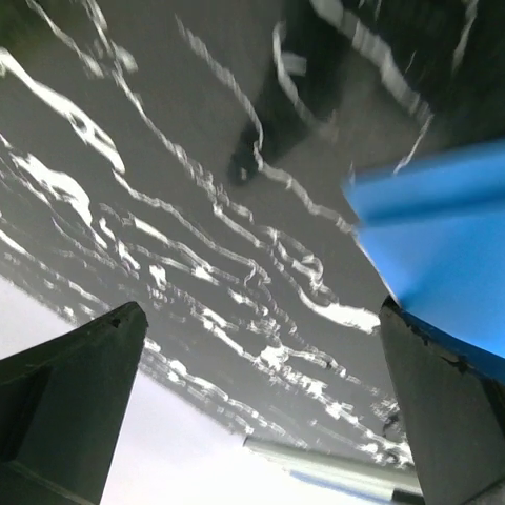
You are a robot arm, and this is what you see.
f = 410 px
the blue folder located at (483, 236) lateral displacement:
0.057 m right.
